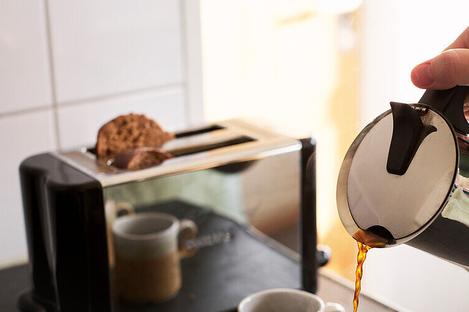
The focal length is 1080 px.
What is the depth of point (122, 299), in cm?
95.3
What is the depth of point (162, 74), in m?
1.21
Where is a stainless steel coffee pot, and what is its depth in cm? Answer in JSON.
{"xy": [461, 197], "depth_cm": 74.1}
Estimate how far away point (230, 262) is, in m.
1.00
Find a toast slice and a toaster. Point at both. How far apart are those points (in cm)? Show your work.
Toast slice: at (129, 135), depth ≈ 96.3 cm
Toaster: at (192, 188), depth ≈ 92.8 cm
Difference in the image plane ≈ 7.7 cm
Depth difference = 96.3 - 92.8 = 3.5 cm
Distance = √(difference in the image plane² + depth difference²) = √(7.7² + 3.5²) = 8.5 cm
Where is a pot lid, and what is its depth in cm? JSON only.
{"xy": [398, 174], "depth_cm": 72.7}
